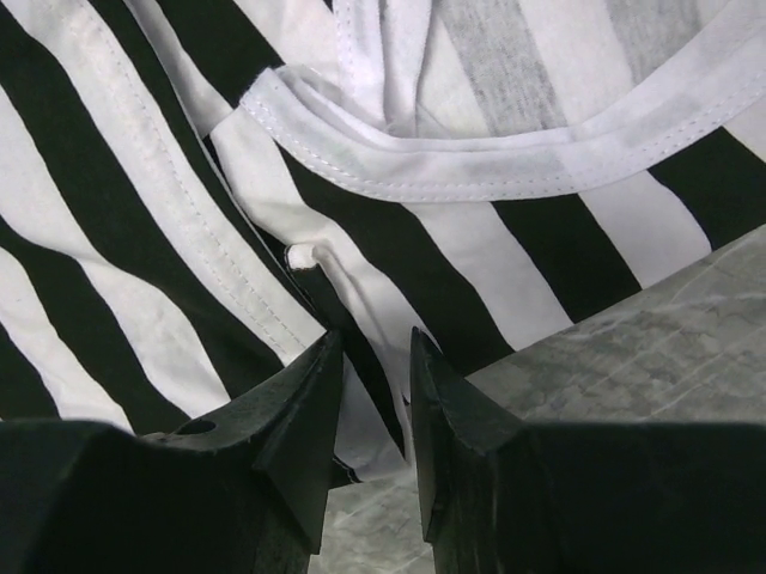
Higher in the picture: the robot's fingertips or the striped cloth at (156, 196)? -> the striped cloth at (156, 196)
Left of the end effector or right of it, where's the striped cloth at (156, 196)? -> left
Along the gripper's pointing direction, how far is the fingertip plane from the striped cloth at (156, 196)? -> 2.3 cm
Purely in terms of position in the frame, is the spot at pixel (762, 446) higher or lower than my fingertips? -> lower
